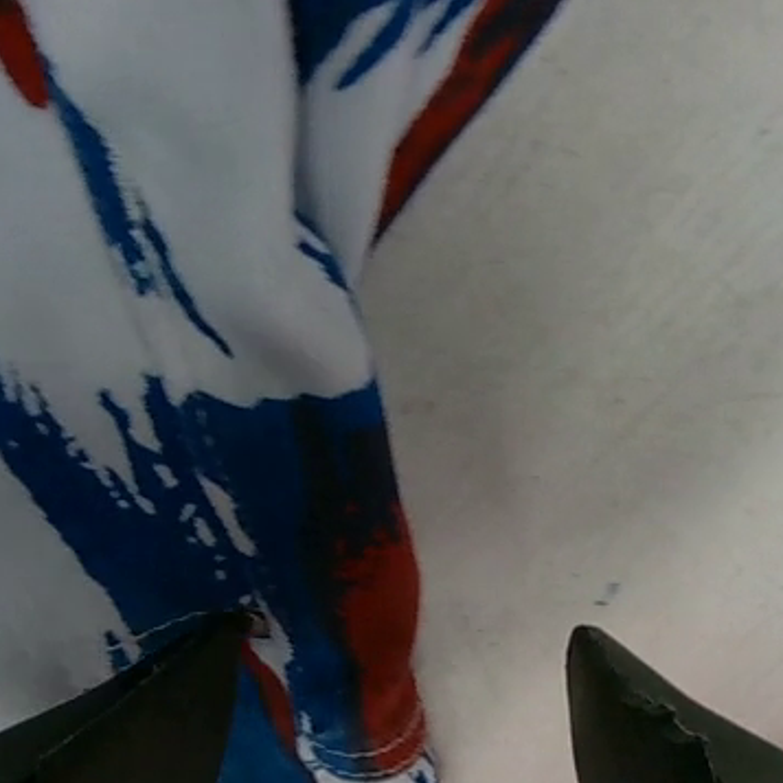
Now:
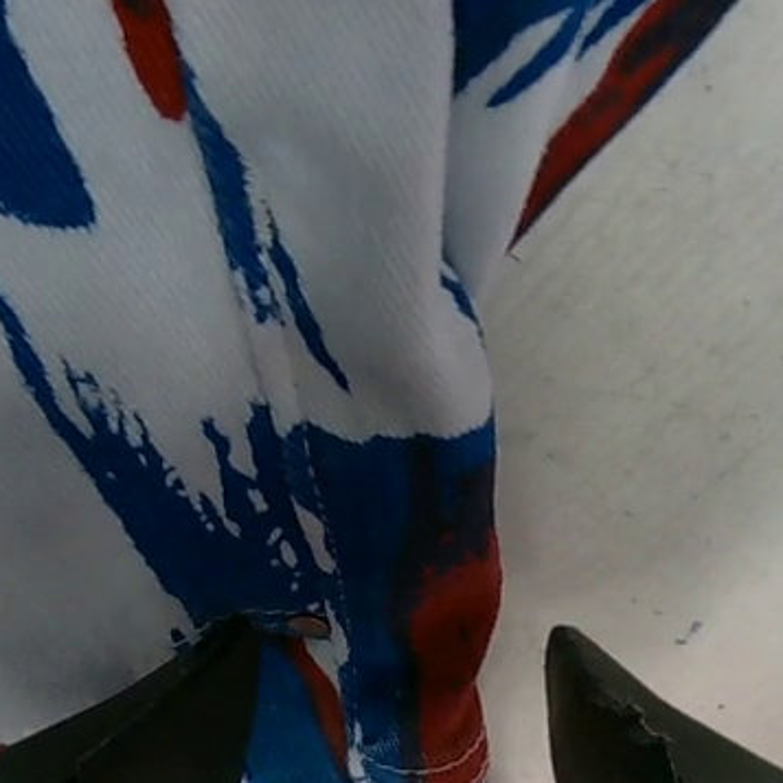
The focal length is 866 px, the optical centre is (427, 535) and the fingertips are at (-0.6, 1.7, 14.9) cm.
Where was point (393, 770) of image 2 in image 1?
[343, 755]
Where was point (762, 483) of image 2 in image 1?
[658, 445]
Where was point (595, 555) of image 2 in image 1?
[506, 520]
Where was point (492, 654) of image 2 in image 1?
[418, 622]
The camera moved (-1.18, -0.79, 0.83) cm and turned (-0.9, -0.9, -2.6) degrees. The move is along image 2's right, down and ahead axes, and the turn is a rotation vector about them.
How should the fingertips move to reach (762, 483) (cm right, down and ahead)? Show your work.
In image 1: (658, 445)
Lens distortion: small
With the camera's turn undone = (658, 445) rotated by (0.9, 0.9, 2.6) degrees = (677, 442)
Parallax in x = 677 - 762 = -85 px
Pixels from centre = 677 - 427 = 250 px
Depth = (focal length · move right - pixels from centre · move ahead) / parallax = (866 · (-1.18) - 250 · 0.83) / (-85) = (-1021.88 - 207.5) / (-85) = -1229.38 / (-85) = 14.5 cm
Right of the camera = (x - centre x) · depth / focal length = (762 - 427) · 14.5 / 866 = 5.6 cm
Down from the camera = (y - centre y) · depth / focal length = (483 - 535) · 14.5 / 866 = -0.9 cm
From the fingertips = (right, down, depth) - fingertips = (5.6, -0.9, 14.5) - (-0.6, 1.7, 14.9) = (6.2, -2.6, -0.4) cm
If I closed now, would that point be between the fingertips? no
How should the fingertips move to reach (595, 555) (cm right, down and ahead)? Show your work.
In image 1: (506, 520)
Lens distortion: small
With the camera's turn undone = (506, 520) rotated by (0.9, 0.9, 2.6) degrees = (521, 510)
Parallax in x = 521 - 595 = -74 px
Pixels from centre = 521 - 427 = 94 px
Depth = (focal length · move right - pixels from centre · move ahead) / parallax = (866 · (-1.18) - 94 · 0.83) / (-74) = (-1021.88 - 78.02) / (-74) = -1099.9 / (-74) = 14.9 cm
Right of the camera = (x - centre x) · depth / focal length = (595 - 427) · 14.9 / 866 = 2.9 cm
Down from the camera = (y - centre y) · depth / focal length = (555 - 535) · 14.9 / 866 = 0.3 cm
From the fingertips = (right, down, depth) - fingertips = (2.9, 0.3, 14.9) - (-0.6, 1.7, 14.9) = (3.5, -1.4, 0.0) cm
If I closed now, would that point be between the fingertips? maybe
